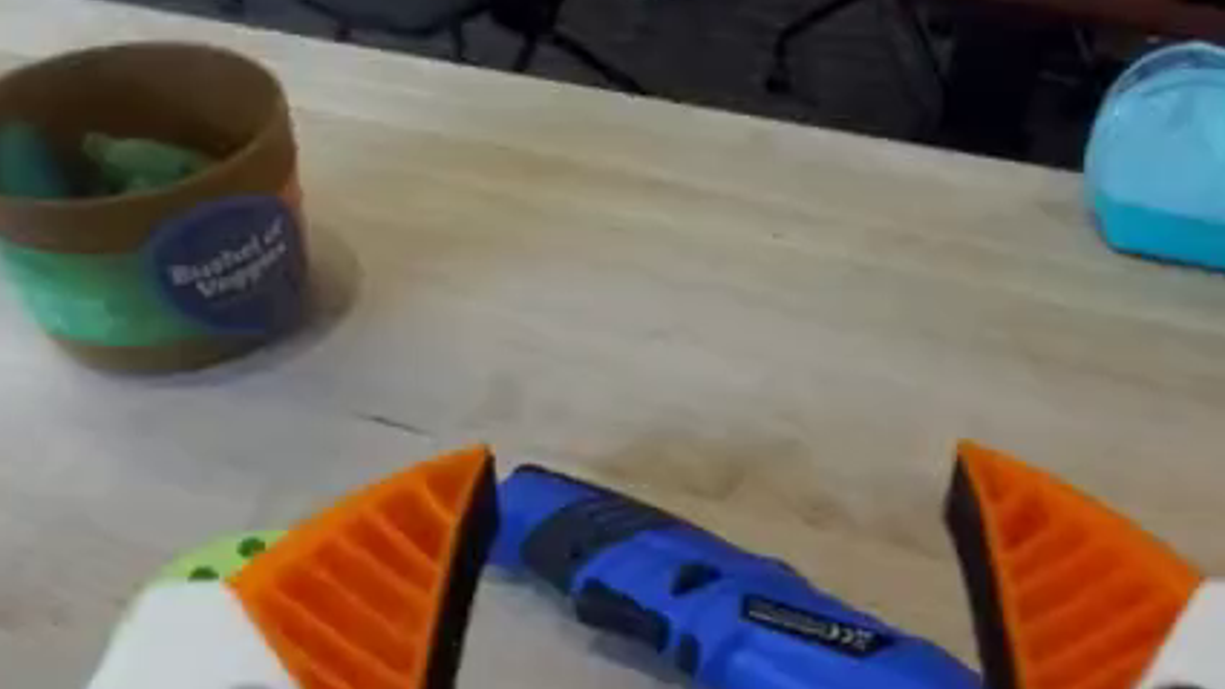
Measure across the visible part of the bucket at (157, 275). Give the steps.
Actual span: about 16.2 cm
Opposite edges: (93, 51), (157, 371)
Span in the image = sqrt((157 - 93)^2 + (371 - 51)^2) = 326 px
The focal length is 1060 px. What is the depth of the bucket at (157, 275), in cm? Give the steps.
Depth = focal length * actual span / span in the image = 1060 * 16.2 / 326 = 52.7 cm
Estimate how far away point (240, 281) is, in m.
0.522
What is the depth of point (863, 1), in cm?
249.4
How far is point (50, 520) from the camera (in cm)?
51.3
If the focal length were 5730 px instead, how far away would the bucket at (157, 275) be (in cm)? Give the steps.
Depth = focal length * actual span / span in the image = 5730 * 16.2 / 326 = 284.7 cm
